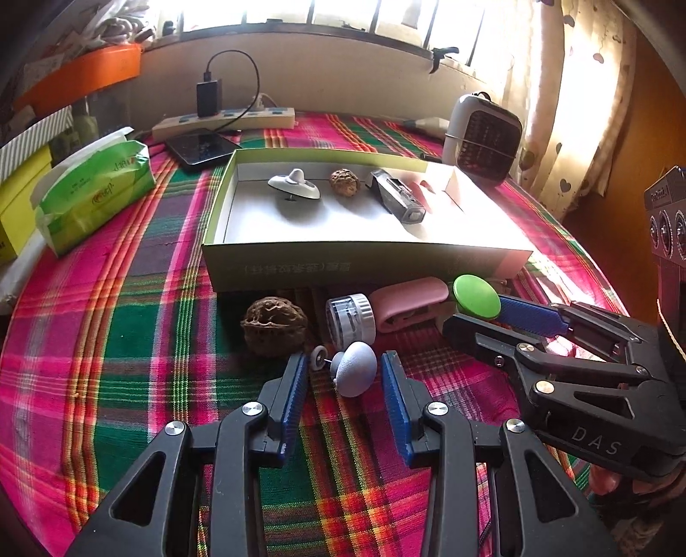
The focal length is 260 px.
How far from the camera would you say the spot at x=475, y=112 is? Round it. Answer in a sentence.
Its depth is about 26 cm.
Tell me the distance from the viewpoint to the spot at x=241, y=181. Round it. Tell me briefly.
Approximately 23 cm.
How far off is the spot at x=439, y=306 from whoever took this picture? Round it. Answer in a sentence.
It's about 16 cm away.
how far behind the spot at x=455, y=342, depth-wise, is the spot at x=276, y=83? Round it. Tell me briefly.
30 cm.
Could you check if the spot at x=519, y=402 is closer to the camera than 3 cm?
No
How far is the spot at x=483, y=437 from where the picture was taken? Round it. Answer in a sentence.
It's about 6 cm away.
